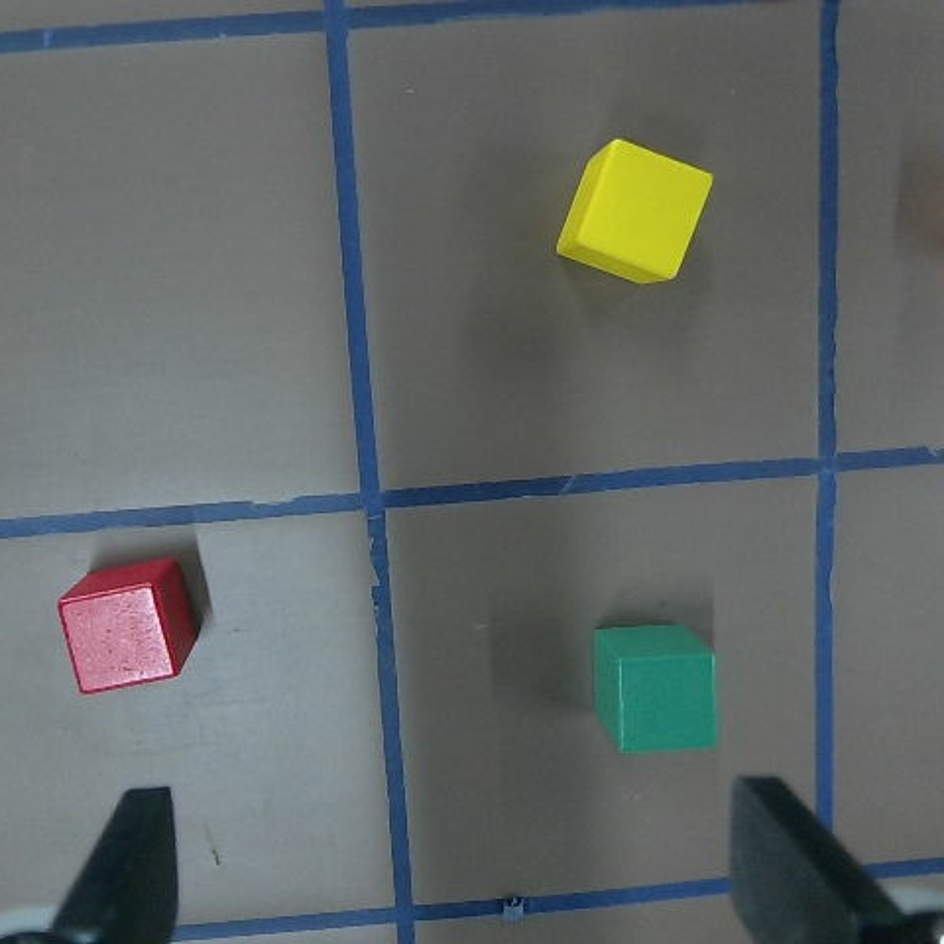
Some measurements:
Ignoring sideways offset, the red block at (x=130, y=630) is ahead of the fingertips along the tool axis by 10.7 inches.
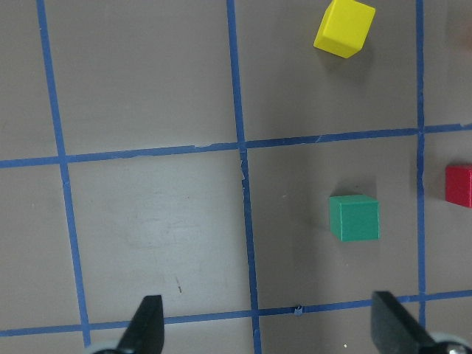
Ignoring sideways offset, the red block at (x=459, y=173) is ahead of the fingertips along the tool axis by 11.4 inches.
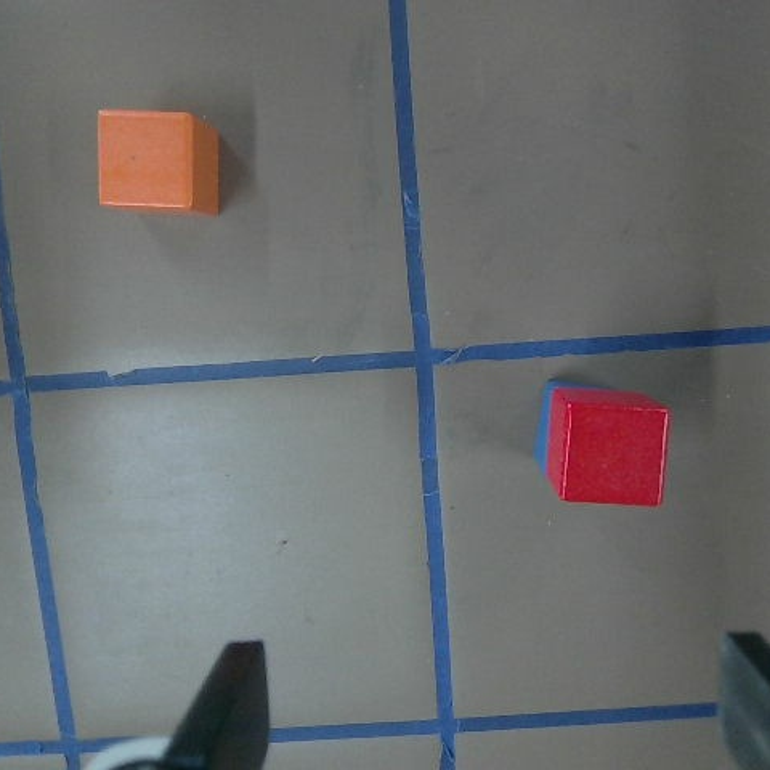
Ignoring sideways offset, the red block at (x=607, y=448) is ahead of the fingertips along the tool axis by 7.7 inches.
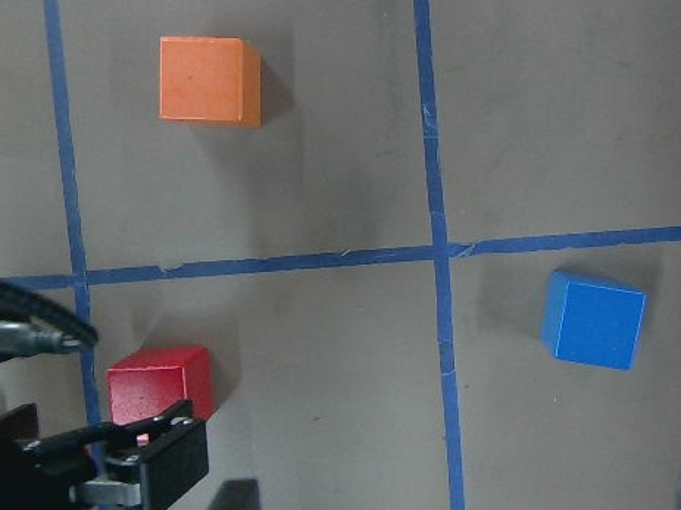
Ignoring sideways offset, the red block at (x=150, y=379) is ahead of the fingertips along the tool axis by 10.0 inches.
